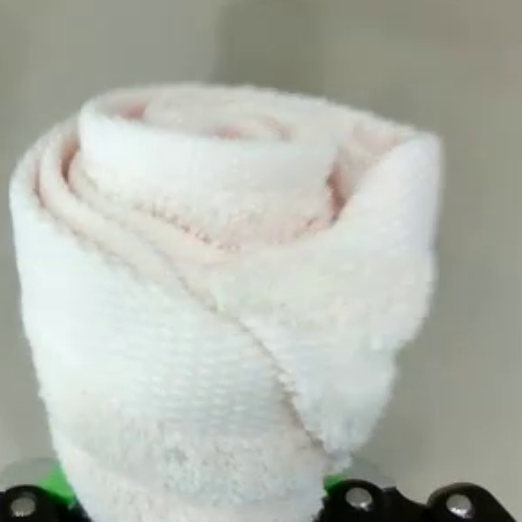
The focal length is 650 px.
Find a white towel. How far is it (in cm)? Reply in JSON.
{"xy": [223, 244], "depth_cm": 8.7}
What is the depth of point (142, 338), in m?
0.083
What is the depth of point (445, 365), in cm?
20.2
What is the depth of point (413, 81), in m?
0.168
